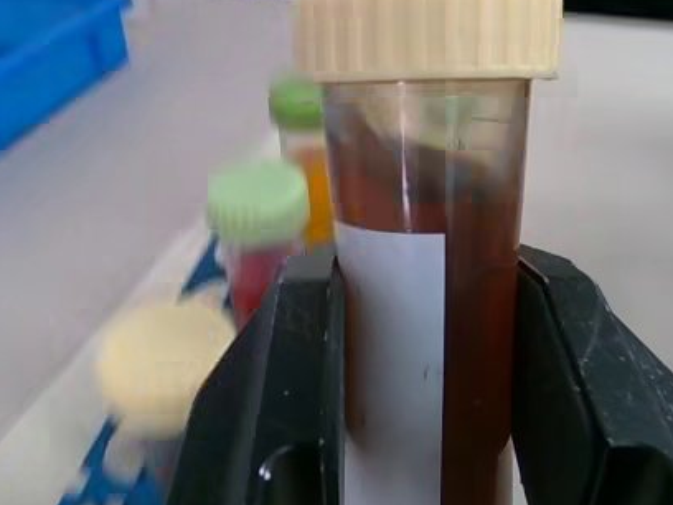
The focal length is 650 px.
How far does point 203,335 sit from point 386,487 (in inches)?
3.34

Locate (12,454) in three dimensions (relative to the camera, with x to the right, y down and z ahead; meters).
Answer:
(-0.133, 0.083, 0.273)

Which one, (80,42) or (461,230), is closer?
(461,230)

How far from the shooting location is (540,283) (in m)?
0.080

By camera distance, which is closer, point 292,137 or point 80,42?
point 292,137

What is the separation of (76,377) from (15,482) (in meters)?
0.053

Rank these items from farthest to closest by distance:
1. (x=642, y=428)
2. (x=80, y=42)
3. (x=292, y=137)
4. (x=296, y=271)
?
(x=80, y=42) > (x=292, y=137) > (x=296, y=271) > (x=642, y=428)

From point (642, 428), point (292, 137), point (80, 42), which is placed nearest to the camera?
point (642, 428)

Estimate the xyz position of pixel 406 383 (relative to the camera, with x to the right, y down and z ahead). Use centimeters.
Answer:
(0.9, 1.6, 8.0)

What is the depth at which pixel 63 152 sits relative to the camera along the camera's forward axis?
47.5 cm

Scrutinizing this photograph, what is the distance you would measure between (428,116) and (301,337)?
0.028 meters

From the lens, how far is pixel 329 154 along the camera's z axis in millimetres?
81

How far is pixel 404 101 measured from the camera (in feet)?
0.233

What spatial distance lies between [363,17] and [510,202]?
0.027 meters

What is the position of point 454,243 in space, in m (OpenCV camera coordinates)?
(0.014, -0.001, 0.075)

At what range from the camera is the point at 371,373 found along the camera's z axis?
0.082m

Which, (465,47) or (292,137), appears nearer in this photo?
(465,47)

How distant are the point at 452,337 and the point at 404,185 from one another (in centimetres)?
1.9

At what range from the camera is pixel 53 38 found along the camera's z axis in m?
0.487

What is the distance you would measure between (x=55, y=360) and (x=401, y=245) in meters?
0.280

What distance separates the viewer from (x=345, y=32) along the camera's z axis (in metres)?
0.070

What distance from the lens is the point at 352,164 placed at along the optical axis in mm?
77

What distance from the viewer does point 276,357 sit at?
6.8 cm
